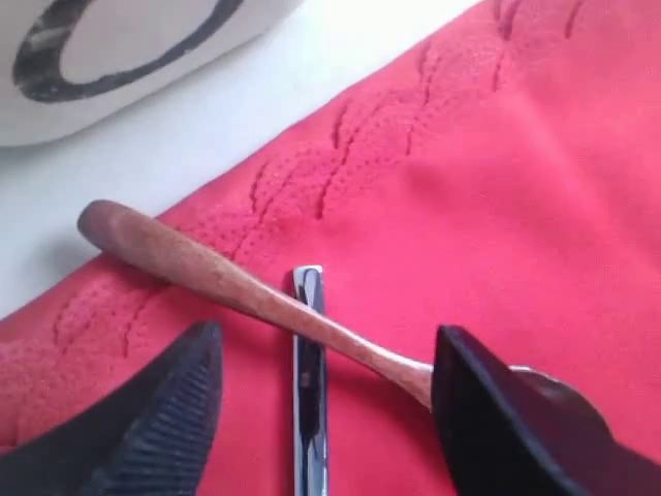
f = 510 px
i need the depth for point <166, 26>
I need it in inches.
Approximately 5.2 inches.

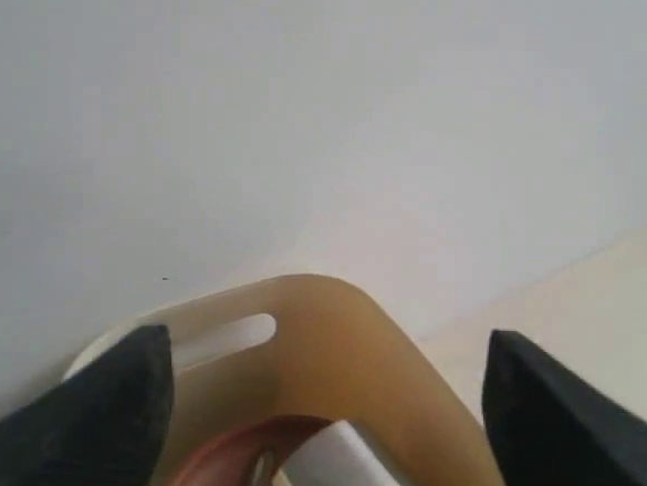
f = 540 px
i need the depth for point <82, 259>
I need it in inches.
Approximately 10.9 inches.

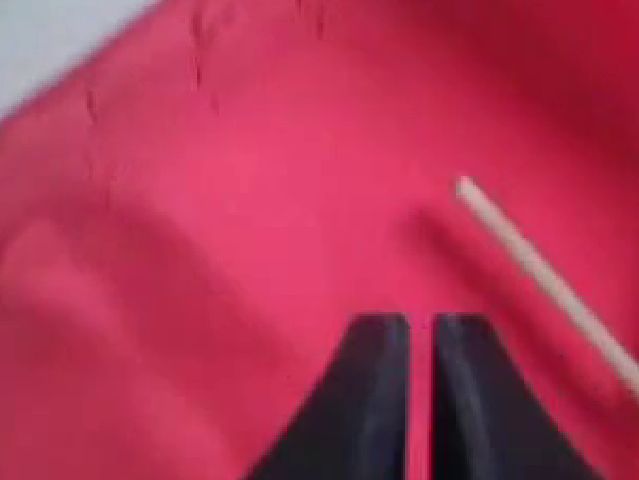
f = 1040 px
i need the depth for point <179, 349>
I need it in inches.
Approximately 11.2 inches.

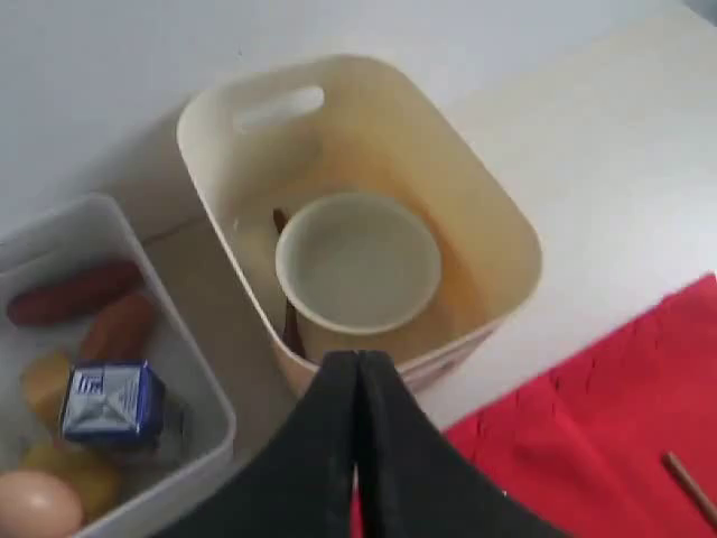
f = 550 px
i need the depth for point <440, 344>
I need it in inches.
Approximately 17.5 inches.

